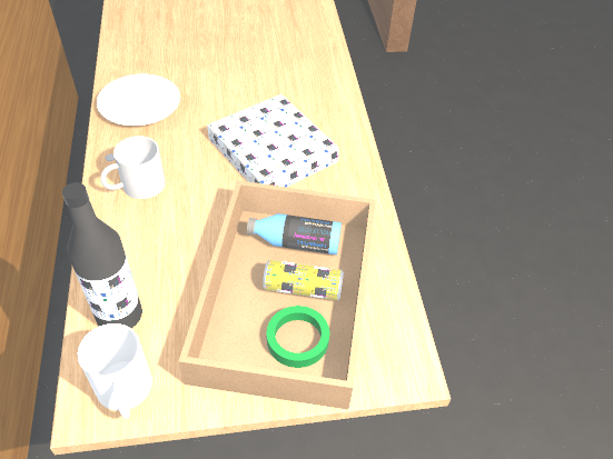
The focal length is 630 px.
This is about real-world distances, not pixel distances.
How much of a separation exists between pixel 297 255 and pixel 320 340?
19.8cm

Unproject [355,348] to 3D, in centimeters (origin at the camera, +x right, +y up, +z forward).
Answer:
(7.5, -18.2, 96.0)

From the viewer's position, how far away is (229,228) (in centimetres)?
112.6

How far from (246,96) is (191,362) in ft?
2.37

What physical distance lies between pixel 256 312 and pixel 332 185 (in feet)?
1.11

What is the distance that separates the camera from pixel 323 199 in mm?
1167

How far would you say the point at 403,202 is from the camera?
2.10m

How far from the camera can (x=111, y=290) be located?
3.157ft

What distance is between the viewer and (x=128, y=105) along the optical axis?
1414 mm

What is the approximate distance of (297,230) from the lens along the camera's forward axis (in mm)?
1128

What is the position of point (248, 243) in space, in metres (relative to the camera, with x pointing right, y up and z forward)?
(-0.107, -0.027, 1.175)

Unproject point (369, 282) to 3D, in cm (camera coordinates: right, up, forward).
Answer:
(11.4, -9.6, 113.1)

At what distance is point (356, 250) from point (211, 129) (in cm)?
40.6

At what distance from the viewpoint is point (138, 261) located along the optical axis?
3.756 feet

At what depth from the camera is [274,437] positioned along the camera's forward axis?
1.57 m

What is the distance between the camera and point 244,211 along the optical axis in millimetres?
1226
